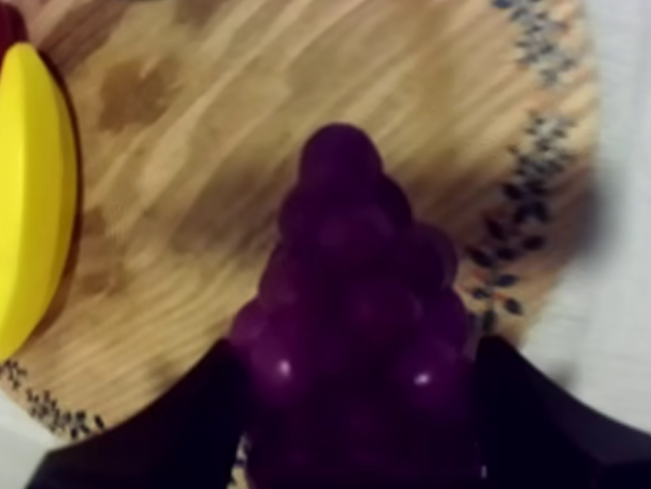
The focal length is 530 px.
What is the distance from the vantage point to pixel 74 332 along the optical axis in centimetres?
22.7

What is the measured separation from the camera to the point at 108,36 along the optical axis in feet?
0.63

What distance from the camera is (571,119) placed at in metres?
0.16

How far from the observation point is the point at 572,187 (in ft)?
0.55

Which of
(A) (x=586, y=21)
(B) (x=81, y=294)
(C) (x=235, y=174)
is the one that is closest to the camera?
(A) (x=586, y=21)

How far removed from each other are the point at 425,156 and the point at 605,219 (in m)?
0.07

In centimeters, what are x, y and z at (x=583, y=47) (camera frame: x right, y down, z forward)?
(8.8, -6.8, 15.6)

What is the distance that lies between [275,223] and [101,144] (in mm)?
82

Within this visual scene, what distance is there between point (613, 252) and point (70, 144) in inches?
8.75

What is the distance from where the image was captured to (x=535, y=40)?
160mm

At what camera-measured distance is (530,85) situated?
165 mm

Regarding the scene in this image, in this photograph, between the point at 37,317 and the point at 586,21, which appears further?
the point at 37,317

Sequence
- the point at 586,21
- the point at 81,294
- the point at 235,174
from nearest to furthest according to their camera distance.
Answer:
the point at 586,21, the point at 235,174, the point at 81,294

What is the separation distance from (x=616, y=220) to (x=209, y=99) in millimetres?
162

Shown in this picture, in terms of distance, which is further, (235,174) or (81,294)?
(81,294)

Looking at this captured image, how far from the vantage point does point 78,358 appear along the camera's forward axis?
0.23 meters

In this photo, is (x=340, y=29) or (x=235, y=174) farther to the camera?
(x=235, y=174)

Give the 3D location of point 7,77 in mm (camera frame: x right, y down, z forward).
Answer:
(-127, -66, 174)

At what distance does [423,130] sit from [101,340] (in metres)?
0.17

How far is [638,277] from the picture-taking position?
184 millimetres

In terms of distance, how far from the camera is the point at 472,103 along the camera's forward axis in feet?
0.56

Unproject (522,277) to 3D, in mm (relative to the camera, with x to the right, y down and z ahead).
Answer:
(70, 12, 180)

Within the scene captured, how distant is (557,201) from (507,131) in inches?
1.19
